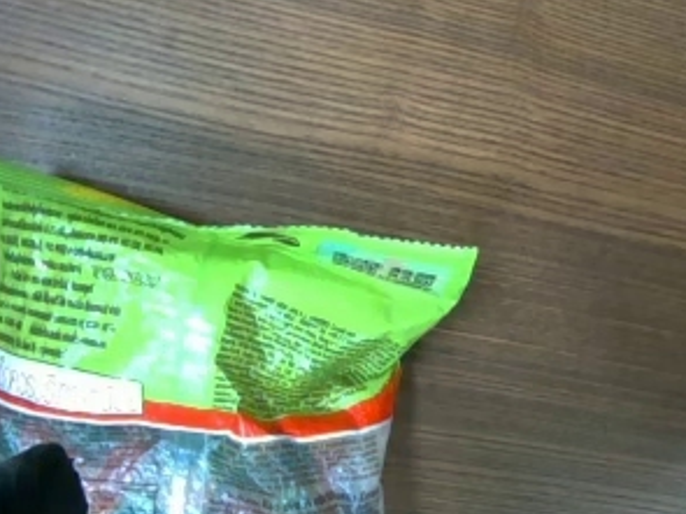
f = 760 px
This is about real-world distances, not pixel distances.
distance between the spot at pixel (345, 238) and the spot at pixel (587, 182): 9.7 cm
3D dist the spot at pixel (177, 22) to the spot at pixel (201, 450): 13.6 cm
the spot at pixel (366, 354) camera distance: 23.9 cm
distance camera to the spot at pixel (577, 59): 25.8 cm
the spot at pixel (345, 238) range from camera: 22.4 cm
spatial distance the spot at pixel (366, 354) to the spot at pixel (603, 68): 13.2 cm
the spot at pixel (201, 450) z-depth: 23.3 cm
